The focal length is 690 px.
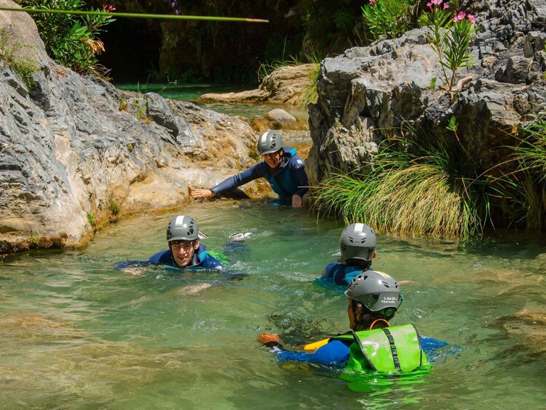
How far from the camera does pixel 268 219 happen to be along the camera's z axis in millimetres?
9673

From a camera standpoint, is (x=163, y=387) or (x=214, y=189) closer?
(x=163, y=387)

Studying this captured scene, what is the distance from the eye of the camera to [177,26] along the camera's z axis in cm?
2284

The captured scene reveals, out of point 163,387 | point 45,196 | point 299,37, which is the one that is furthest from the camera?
point 299,37

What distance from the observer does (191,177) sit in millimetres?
11177

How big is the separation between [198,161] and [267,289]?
530 centimetres

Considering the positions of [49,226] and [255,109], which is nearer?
[49,226]

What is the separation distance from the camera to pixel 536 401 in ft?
13.8

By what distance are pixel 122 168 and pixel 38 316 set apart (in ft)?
14.6

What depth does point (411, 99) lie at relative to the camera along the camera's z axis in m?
9.09

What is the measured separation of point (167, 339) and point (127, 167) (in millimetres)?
5084

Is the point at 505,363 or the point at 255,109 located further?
the point at 255,109

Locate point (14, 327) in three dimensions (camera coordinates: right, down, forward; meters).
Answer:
(-2.02, 0.96, 5.43)

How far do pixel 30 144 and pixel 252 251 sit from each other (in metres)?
2.93

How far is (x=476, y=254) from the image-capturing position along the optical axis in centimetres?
770

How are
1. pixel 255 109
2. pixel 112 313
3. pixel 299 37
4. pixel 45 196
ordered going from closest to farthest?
1. pixel 112 313
2. pixel 45 196
3. pixel 255 109
4. pixel 299 37

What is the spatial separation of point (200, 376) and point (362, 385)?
1077 millimetres

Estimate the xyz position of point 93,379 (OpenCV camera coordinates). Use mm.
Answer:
(-1150, 1118, 4425)

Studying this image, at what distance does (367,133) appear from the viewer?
9410 mm

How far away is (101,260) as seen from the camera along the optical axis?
7.69 metres

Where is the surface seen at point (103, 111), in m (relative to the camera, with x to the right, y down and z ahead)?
(-2.72, -1.50, 11.07)

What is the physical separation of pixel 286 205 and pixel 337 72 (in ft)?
6.84

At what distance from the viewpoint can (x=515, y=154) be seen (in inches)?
318
